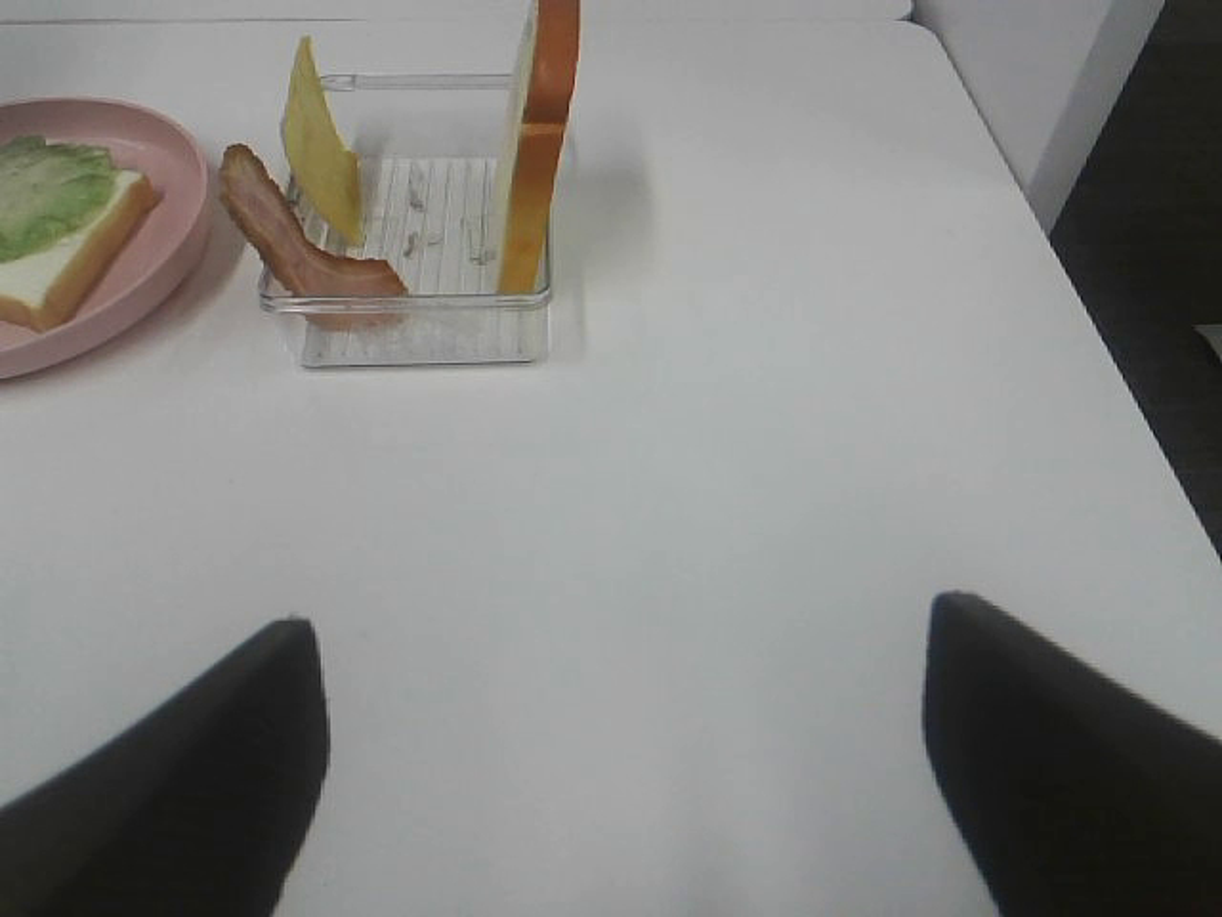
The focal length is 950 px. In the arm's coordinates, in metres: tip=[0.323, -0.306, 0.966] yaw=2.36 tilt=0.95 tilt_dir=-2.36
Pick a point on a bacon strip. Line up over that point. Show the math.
Bacon strip: at (312, 272)
Spot straight below the gripper: below the image
Offset right in the image: about -0.128 m
Offset up in the image: about 0.268 m
Image right, in the arm's axes = (cos(yaw), sin(yaw)) = (cos(2.36), sin(2.36)) = (-0.710, 0.704)
Image up, in the arm's axes = (-sin(yaw), cos(yaw)) = (-0.704, -0.710)
Move = offset right * image right + offset up * image up = -0.128 * (-0.710, 0.704) + 0.268 * (-0.704, -0.710) = (-0.098, -0.280) m
New position = tip + move = (0.323, -0.306) + (-0.098, -0.280) = (0.225, -0.586) m
Length of the move = sqrt((-0.098)^2 + (-0.280)^2) = 0.297 m
Lined up before the move (within 0.02 m)? 0.297 >= 0.02, so no
